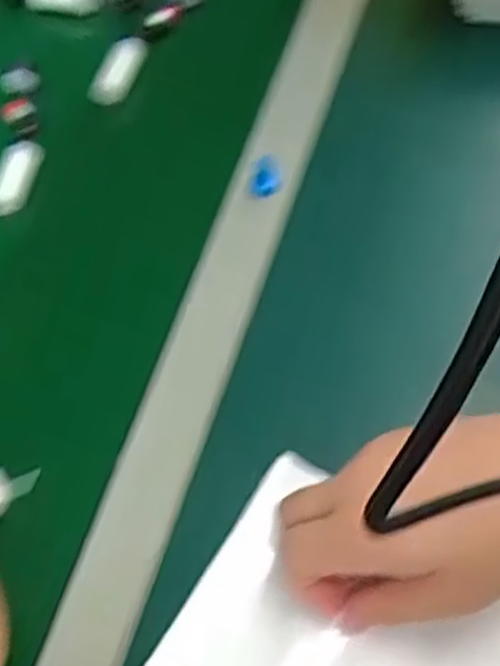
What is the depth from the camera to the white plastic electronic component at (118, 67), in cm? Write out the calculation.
Edges: (137, 36), (100, 105)
Physical span across the view ≈ 5.7 cm
Span in the image = √((137 - 100)² + (105 - 36)²) = 78 px
Focal length ≈ 810 px
Depth = focal length × physical span / span in the image = 810 × 5.7 / 78 = 59.2 cm
